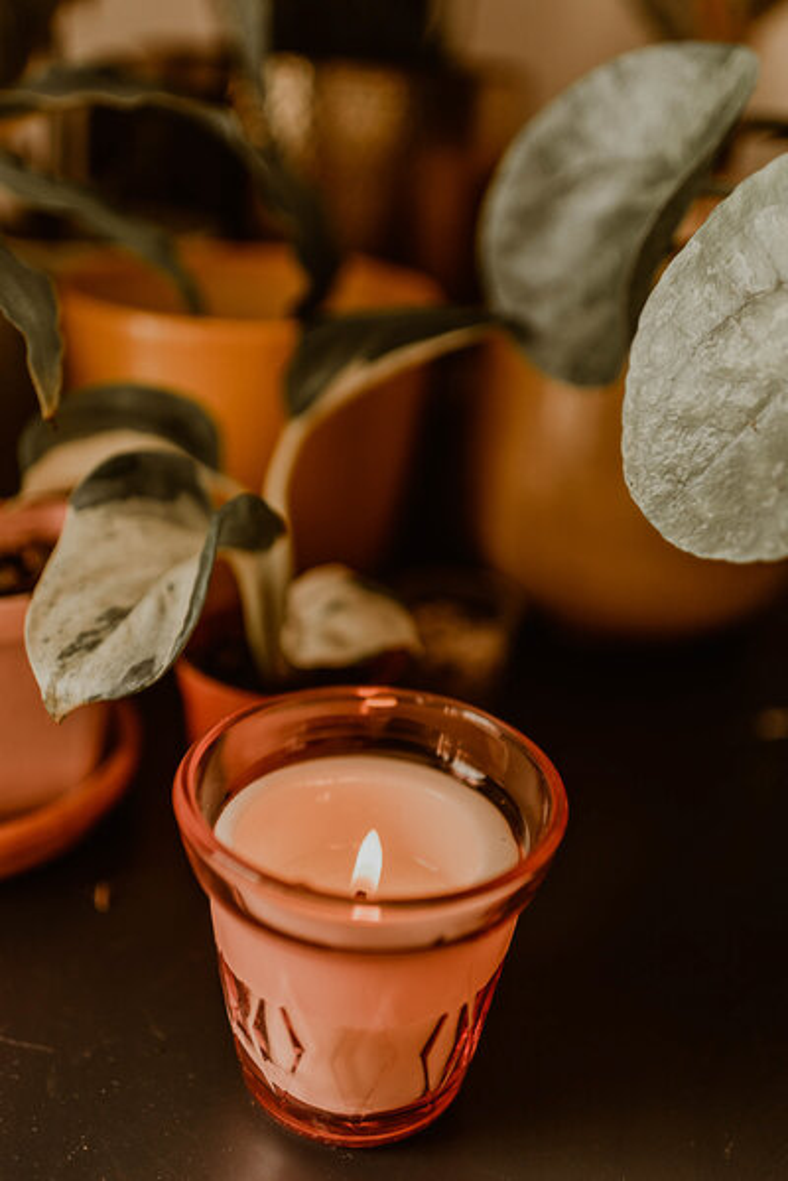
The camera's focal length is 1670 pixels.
Along the viewing direction, how far away is the terracotta pot at (x=251, y=377)? I need it in mm.
501 mm
I'd like to know the distance between the green leaf at (x=603, y=202) and the potted plant at (x=172, y=568). I need it in mm.
155 mm
Please tell me the depth of the potted plant at (x=172, y=568) as seen from the camera. I need it in mm.
399 mm
How far into the scene is the pink glass candle holder, counting from the camera? I need it in mm.
365 mm
